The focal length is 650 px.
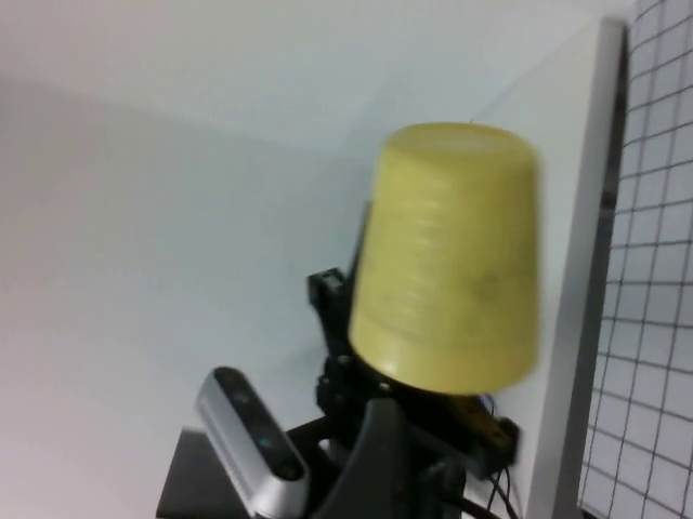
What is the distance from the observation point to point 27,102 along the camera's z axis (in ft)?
4.137

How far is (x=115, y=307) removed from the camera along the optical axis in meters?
1.324

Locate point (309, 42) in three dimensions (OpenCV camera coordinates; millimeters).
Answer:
(-44, -349, 1017)

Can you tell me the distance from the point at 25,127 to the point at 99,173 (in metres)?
0.155

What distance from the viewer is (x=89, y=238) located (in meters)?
1.304

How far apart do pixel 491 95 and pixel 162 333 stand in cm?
79.2

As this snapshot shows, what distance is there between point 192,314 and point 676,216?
0.994 metres

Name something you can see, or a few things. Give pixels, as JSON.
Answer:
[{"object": "cup", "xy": [455, 261]}]

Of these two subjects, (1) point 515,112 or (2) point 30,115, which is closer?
(1) point 515,112

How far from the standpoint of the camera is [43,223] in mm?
1279

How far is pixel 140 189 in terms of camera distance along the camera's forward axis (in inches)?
52.29

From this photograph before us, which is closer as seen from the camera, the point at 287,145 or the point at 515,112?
the point at 515,112

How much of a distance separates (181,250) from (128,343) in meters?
0.217

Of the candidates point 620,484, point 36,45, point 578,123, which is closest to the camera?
point 620,484

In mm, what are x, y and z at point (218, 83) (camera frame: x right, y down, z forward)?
(-220, -341, 1213)

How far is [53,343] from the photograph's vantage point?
50.73 inches

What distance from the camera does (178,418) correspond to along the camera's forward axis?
136.9 centimetres

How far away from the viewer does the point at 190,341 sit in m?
1.374
